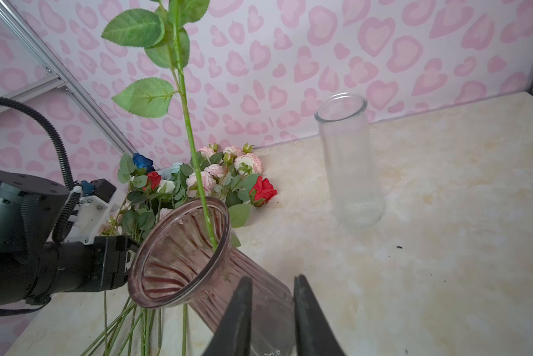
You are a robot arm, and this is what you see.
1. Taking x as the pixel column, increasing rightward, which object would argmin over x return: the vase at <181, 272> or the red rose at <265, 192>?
The vase.
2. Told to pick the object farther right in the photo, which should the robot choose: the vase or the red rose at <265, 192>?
The red rose.
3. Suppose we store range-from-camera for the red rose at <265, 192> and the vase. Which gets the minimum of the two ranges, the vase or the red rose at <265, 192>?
The vase.
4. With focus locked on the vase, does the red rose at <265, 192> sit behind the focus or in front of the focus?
Behind the focus.
